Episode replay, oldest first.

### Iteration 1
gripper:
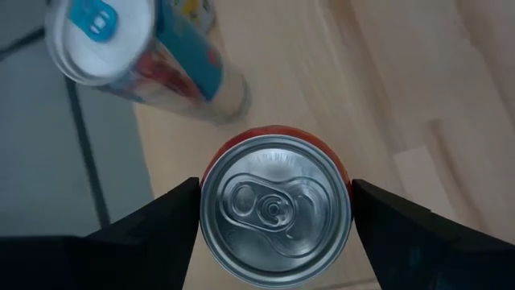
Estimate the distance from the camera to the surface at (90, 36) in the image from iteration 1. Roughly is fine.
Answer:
10 centimeters
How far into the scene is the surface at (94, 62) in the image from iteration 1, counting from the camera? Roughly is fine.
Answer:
10 centimeters

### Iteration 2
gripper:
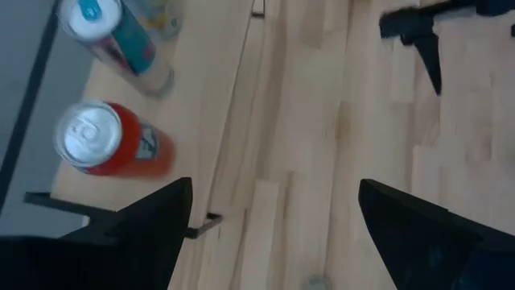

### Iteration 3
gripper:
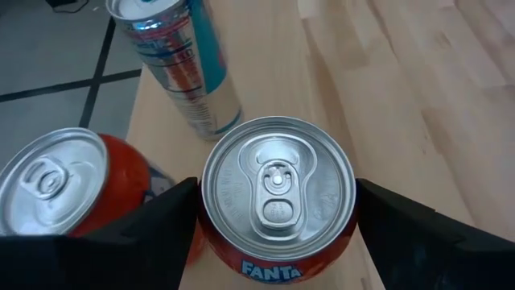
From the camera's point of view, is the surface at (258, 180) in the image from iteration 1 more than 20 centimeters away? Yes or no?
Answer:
No
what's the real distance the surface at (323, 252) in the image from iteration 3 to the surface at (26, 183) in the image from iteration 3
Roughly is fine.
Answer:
13 centimeters
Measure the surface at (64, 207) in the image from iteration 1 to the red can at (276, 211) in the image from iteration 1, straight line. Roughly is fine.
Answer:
184 centimeters
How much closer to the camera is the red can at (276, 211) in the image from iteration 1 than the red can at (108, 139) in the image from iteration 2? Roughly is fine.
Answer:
11 centimeters
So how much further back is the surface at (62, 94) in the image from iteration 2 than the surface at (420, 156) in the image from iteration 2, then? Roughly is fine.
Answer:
93 centimeters
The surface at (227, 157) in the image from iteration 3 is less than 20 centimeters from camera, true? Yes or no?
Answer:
Yes
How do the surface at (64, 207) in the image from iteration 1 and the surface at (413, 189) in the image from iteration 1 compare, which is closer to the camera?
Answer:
The surface at (413, 189) in the image from iteration 1
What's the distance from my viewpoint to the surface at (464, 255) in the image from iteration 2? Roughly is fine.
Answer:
6 centimeters
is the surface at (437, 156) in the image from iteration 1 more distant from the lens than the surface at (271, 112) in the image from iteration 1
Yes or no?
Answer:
Yes
